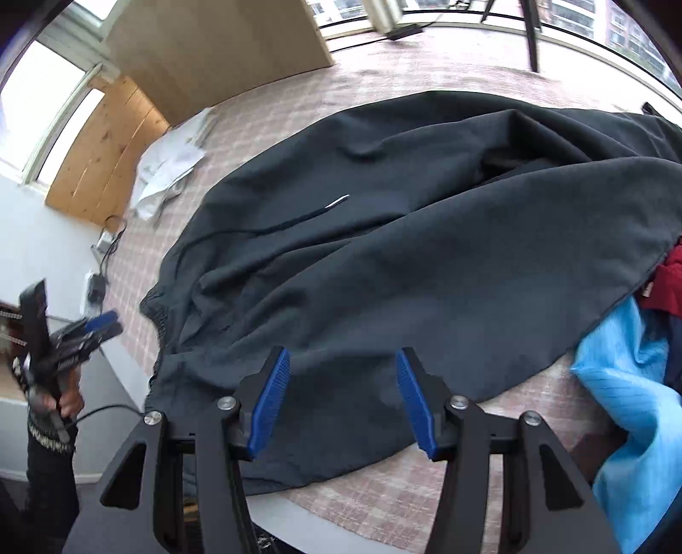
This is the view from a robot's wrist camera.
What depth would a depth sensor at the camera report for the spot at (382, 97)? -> The spot at (382, 97) is at a depth of 24.9 centimetres.
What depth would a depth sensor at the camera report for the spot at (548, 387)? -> The spot at (548, 387) is at a depth of 13.6 centimetres.
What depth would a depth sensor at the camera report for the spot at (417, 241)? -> The spot at (417, 241) is at a depth of 18.2 centimetres.
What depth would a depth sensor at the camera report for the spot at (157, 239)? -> The spot at (157, 239) is at a depth of 36.7 centimetres.
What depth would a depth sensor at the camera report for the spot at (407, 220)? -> The spot at (407, 220) is at a depth of 18.2 centimetres.
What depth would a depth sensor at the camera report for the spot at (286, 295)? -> The spot at (286, 295) is at a depth of 21.8 centimetres.
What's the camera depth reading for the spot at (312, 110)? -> Measured from the camera, the spot at (312, 110) is 28.7 centimetres away.
